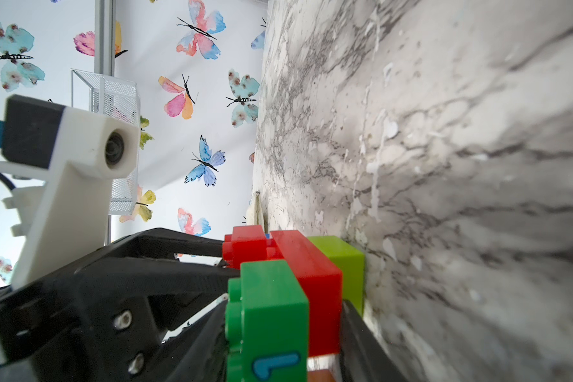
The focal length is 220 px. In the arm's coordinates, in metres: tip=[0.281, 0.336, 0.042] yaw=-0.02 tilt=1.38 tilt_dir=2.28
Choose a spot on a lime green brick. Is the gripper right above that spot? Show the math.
Lime green brick: at (343, 254)
Where the gripper would land: (281, 314)
Gap right in the picture ~ 0.011 m
Gap up in the picture ~ 0.024 m
Picture right, in the arm's axes = (cos(yaw), sin(yaw)) = (cos(-0.02), sin(-0.02)) = (1.000, -0.020)
Picture up, in the arm's axes = (-sin(yaw), cos(yaw)) = (0.020, 1.000)
Move = gap right * picture right + gap up * picture up = 0.011 * (1.000, -0.020) + 0.024 * (0.020, 1.000) = (0.011, 0.024) m
Target = tip + move = (0.281, 0.336) + (0.011, 0.024) = (0.292, 0.360) m
Distance to move = sqrt(0.011**2 + 0.024**2) = 0.026 m
Lined up (within 0.02 m)? 0.026 >= 0.02, so no
